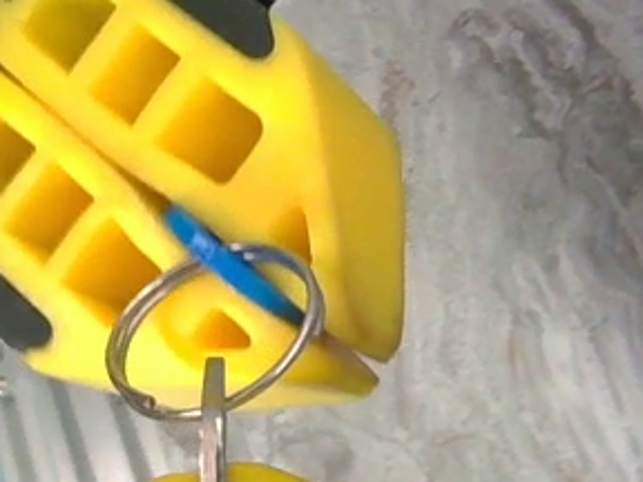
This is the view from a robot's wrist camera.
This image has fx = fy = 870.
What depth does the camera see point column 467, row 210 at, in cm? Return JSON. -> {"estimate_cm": 49}
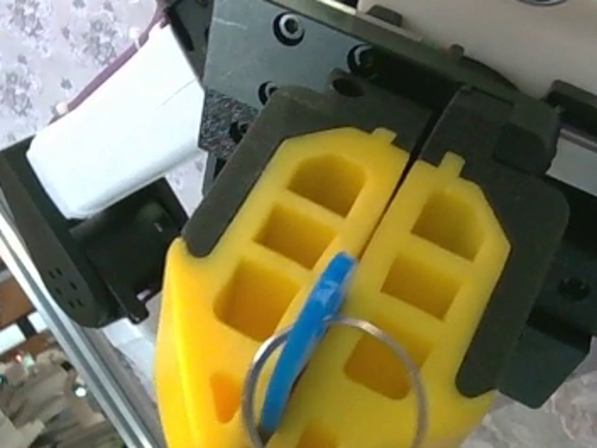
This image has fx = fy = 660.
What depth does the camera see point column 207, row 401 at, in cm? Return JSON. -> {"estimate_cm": 9}
